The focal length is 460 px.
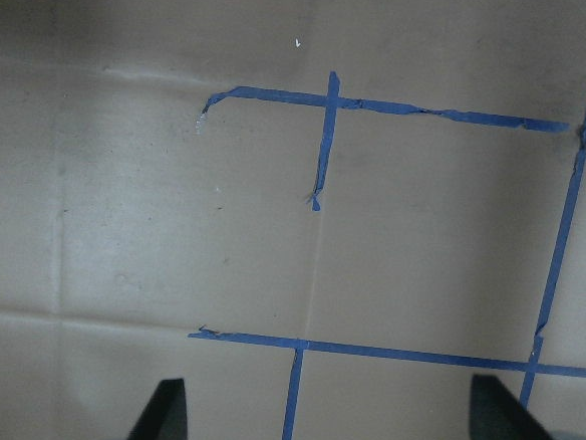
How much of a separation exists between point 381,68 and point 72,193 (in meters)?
0.313

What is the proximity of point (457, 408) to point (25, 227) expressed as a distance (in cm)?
47.6

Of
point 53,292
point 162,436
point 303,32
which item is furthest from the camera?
point 53,292

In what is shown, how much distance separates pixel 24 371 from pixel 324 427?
1.047 ft

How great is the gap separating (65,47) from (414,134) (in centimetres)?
32.9

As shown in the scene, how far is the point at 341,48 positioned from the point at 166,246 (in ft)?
0.820

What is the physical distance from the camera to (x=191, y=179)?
0.442 metres

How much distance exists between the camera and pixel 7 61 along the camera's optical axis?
0.419m

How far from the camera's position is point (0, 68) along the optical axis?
0.421 m

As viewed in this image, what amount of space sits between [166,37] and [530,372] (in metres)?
0.490

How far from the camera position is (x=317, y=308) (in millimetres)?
469

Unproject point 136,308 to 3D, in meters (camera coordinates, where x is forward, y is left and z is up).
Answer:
(0.468, 0.157, -0.089)

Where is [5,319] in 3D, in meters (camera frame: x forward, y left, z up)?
(0.470, 0.292, -0.101)

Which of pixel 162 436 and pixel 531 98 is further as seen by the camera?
pixel 531 98

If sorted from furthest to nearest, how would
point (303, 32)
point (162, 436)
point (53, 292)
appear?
point (53, 292), point (303, 32), point (162, 436)

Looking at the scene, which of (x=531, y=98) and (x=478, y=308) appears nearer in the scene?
(x=531, y=98)

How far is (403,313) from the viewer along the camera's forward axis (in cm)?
47.0

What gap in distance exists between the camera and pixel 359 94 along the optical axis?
1.398 ft

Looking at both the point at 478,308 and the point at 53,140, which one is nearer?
the point at 53,140

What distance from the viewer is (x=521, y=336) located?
0.475 meters

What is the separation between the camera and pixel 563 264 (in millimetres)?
459

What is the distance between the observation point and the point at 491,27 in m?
0.414

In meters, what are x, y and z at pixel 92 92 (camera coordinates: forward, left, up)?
(0.426, 0.184, 0.117)
